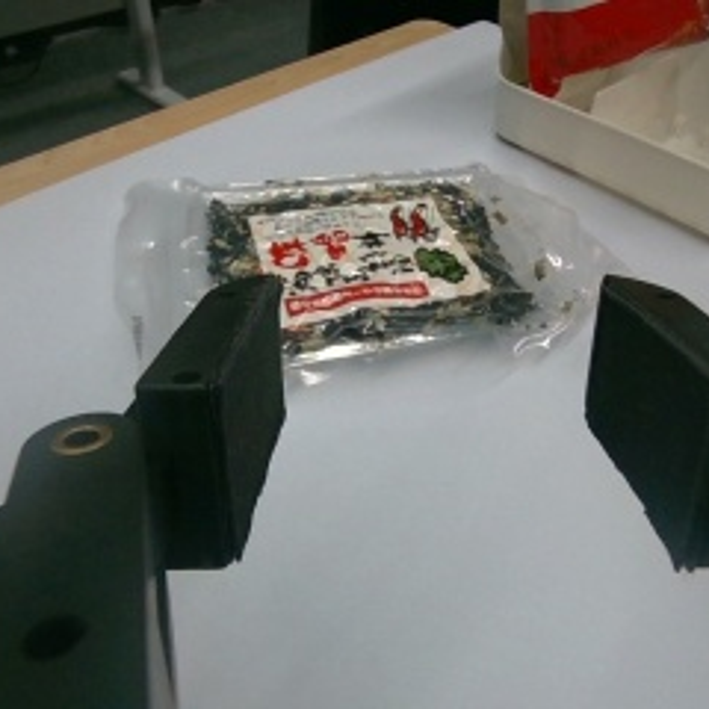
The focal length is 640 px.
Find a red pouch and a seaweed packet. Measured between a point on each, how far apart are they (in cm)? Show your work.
Red pouch: at (589, 33), depth ≈ 44.5 cm
Seaweed packet: at (418, 258), depth ≈ 37.0 cm
Offset across the image ≈ 20.8 cm
Depth offset = 44.5 - 37.0 = 7.5 cm
Straight-line distance = sqrt(offset across the image^2 + depth offset^2) = sqrt(20.8^2 + 7.5^2) = 22.1 cm
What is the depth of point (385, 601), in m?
0.249
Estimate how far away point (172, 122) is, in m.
0.507
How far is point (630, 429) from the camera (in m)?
0.098
